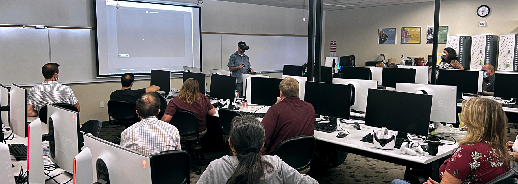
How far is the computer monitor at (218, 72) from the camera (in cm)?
548.8
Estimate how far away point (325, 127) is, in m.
3.357
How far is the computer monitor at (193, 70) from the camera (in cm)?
621.1
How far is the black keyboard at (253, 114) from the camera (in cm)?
403.9
